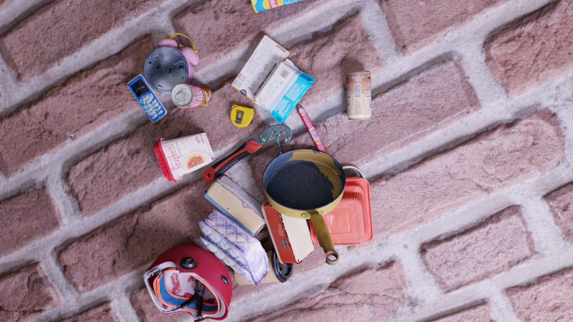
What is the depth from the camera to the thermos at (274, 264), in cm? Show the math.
Opposite edges: (234, 273), (292, 268)
Actual size parallel to the image plane: about 15.4 cm
Size in pixels = sqrt((292 - 234)^2 + (273 - 268)^2) = 58 px
Focal length: about 410 px
Depth = focal length * actual size / size in pixels = 410 * 15.4 / 58 = 108.9 cm
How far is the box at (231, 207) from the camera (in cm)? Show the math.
Opposite edges: (212, 183), (263, 226)
Actual size parallel to the image plane: about 17.2 cm
Size in pixels = sqrt((263 - 212)^2 + (226 - 183)^2) = 67 px
Depth = focal length * actual size / size in pixels = 410 * 17.2 / 67 = 105.3 cm
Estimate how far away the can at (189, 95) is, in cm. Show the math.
Opposite edges: (171, 95), (212, 95)
Actual size parallel to the image plane: about 10.0 cm
Size in pixels = 212 - 171 = 41 px
Depth = focal length * actual size / size in pixels = 410 * 10.0 / 41 = 100.0 cm
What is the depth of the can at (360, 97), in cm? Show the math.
Opposite edges: (358, 70), (360, 119)
Actual size parallel to the image plane: about 11.7 cm
Size in pixels = sqrt((360 - 358)^2 + (119 - 70)^2) = 49 px
Depth = focal length * actual size / size in pixels = 410 * 11.7 / 49 = 97.9 cm
